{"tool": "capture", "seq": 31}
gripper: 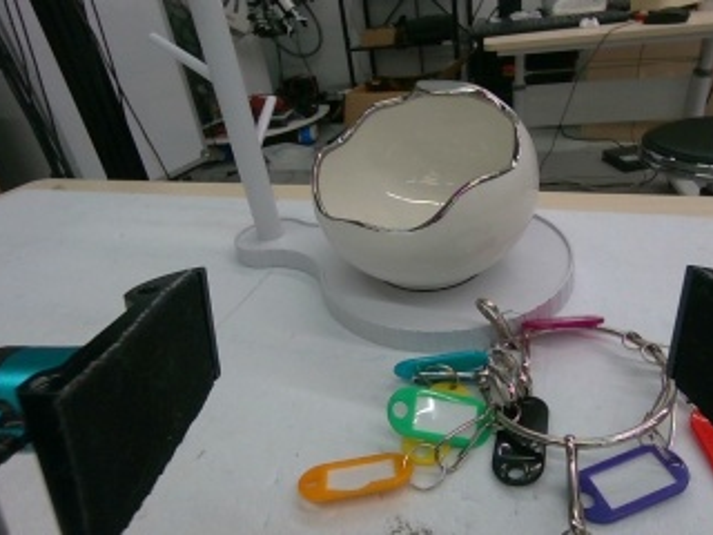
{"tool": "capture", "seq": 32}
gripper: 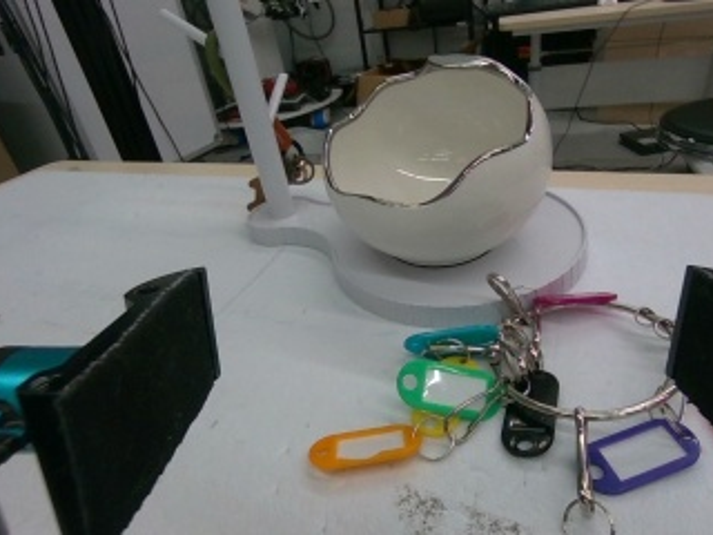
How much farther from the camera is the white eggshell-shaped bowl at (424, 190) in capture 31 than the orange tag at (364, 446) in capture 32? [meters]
0.130 m

